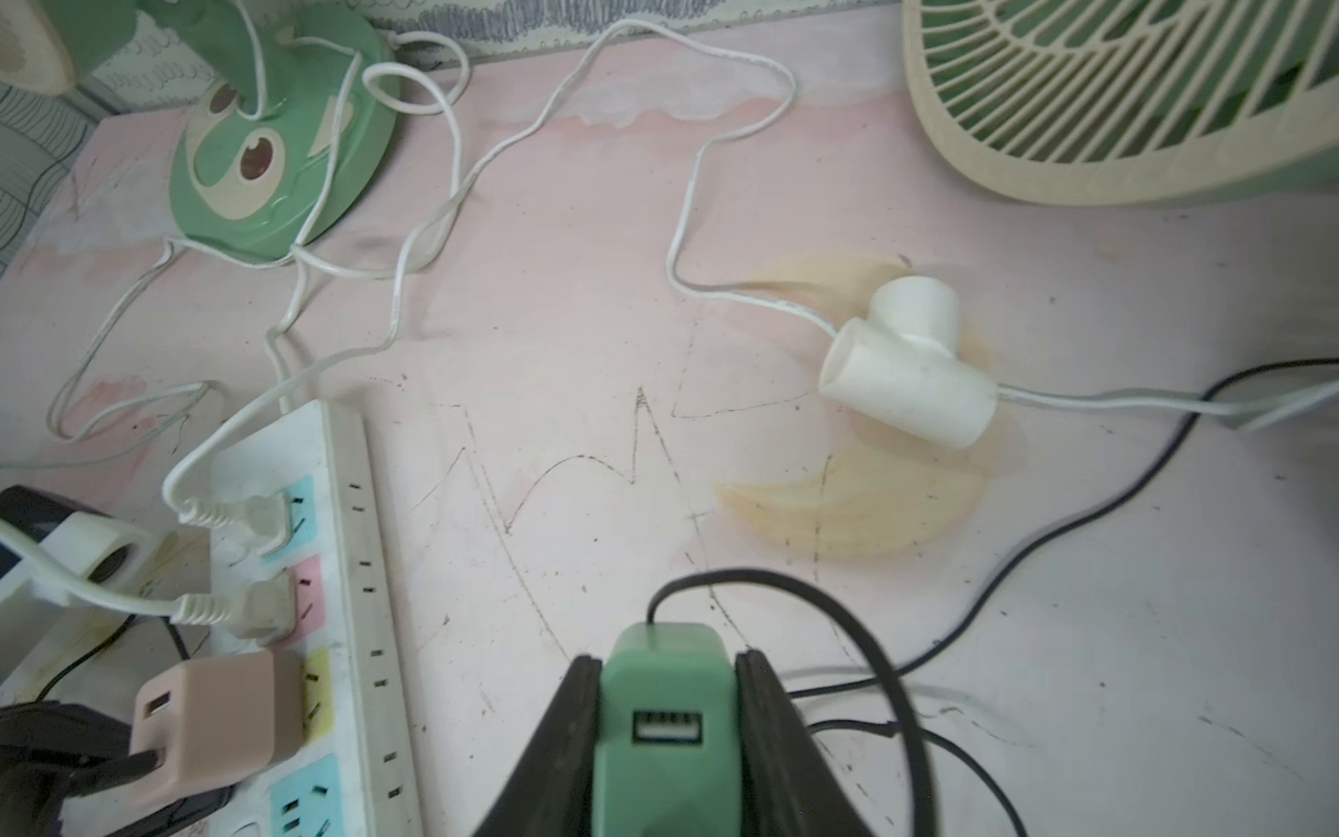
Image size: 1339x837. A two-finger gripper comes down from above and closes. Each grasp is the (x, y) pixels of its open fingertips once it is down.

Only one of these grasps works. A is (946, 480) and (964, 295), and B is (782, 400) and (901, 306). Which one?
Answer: A

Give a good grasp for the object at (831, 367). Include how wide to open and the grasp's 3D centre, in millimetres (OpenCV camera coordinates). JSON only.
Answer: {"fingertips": [[878, 277], [904, 469]], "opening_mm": 89, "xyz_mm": [104, -20, 213]}

